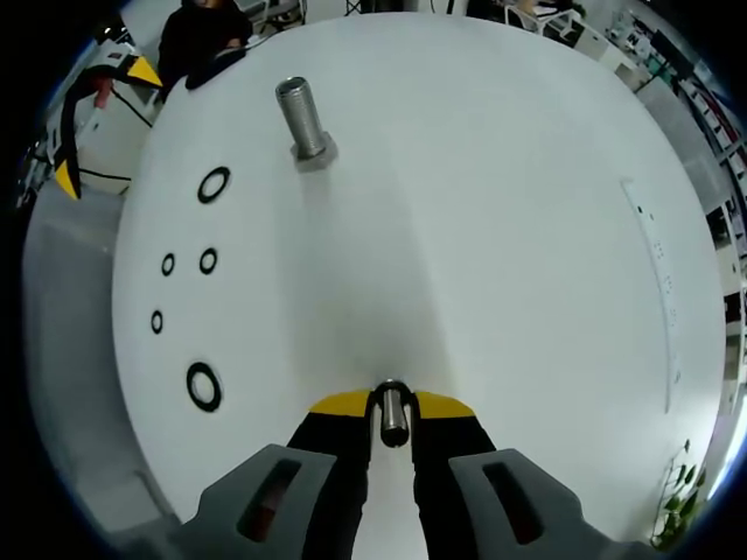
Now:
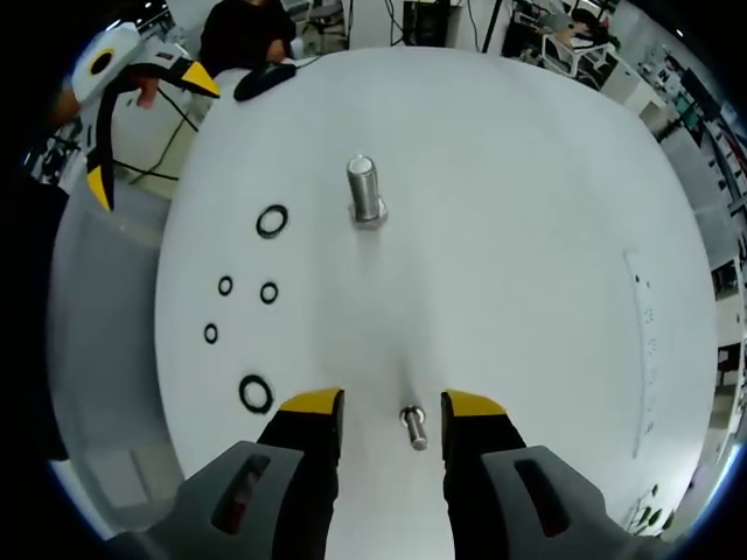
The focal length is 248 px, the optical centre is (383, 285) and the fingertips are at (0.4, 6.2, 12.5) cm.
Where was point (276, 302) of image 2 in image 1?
[215, 269]
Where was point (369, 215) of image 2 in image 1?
[313, 149]
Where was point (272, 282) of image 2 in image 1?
[211, 248]
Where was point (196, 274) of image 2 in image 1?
[143, 260]
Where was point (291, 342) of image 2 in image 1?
[233, 314]
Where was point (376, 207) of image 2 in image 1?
[321, 138]
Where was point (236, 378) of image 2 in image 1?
[183, 370]
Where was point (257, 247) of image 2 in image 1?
[198, 215]
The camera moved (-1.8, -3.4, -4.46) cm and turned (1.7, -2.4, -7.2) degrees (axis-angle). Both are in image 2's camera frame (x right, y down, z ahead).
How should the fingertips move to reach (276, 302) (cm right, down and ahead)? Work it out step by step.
In image 1: (215, 269)
Lens distortion: too large to triangulate
Depth by eye ≈ 19.2 cm
Right of the camera ≈ -8.8 cm
Down from the camera ≈ 1.4 cm
From the fingertips = (right, down, depth) − fingertips = (-8.8, 1.4, 19.2) − (0.4, 6.2, 12.5) = (-9.2, -4.8, 6.7) cm
Would closing now pinch that exact spot? no
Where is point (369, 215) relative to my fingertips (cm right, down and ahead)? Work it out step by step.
In image 1: (313, 149)
Lens distortion: too large to triangulate
Depth by eye ≈ 18.9 cm
Right of the camera ≈ -1.1 cm
Down from the camera ≈ -5.5 cm
From the fingertips = (right, down, depth) − fingertips = (-1.1, -5.5, 18.9) − (0.4, 6.2, 12.5) = (-1.5, -11.7, 6.4) cm
Would closing now pinch that exact spot? no
